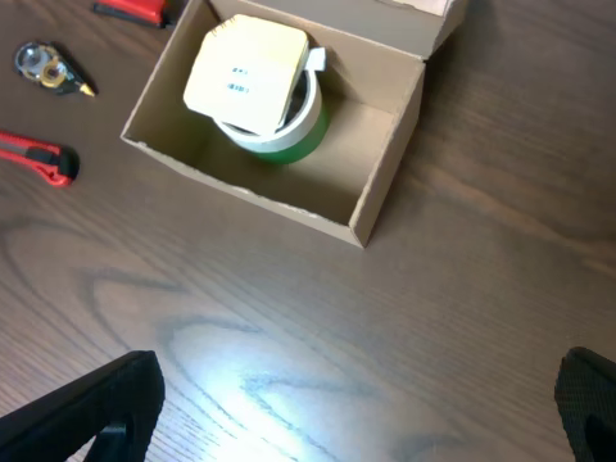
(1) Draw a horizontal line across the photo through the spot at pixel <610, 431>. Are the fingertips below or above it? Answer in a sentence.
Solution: In the photo, the fingertips are above the spot at pixel <610, 431>.
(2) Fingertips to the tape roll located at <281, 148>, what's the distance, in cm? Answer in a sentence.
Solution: The distance from the fingertips to the tape roll located at <281, 148> is 27.1 cm.
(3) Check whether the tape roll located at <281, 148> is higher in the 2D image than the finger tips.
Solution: Yes.
